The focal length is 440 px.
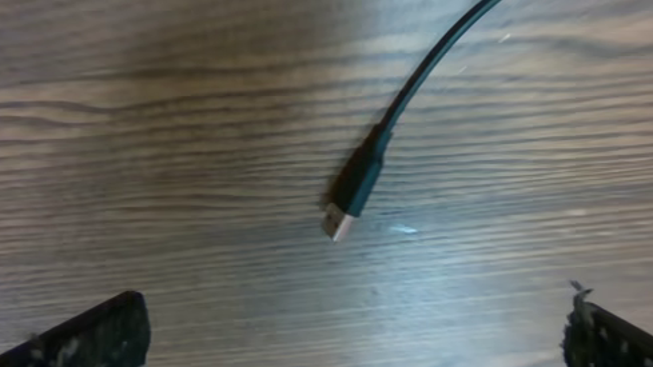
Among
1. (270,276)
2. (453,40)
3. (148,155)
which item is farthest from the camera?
(270,276)

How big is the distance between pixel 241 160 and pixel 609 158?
158 millimetres

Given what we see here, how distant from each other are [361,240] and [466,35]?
0.322ft

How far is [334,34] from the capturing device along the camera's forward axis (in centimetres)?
16.3

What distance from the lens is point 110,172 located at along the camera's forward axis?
0.617 ft

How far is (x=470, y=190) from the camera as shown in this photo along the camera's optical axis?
186 millimetres

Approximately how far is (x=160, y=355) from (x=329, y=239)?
107 mm

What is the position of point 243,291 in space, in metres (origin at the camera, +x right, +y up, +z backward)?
(-0.038, -0.051, -0.210)

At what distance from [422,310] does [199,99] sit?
0.14m

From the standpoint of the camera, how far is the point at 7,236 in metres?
0.20

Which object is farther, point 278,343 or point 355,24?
point 278,343

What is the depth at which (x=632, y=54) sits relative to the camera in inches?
6.31

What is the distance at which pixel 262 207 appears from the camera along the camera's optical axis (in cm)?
19.2

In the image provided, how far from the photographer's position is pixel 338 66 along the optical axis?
0.17 metres

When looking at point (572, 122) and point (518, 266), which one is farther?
point (518, 266)

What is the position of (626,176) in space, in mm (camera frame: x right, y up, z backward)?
(133, 3, -181)

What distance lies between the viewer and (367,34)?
162mm

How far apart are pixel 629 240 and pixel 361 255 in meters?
0.13

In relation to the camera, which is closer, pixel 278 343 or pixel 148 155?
pixel 148 155

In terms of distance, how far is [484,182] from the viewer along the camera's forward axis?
184 millimetres

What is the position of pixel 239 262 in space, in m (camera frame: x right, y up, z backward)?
(-0.039, -0.036, -0.203)

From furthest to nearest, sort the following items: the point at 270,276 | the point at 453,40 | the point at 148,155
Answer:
the point at 270,276 → the point at 148,155 → the point at 453,40
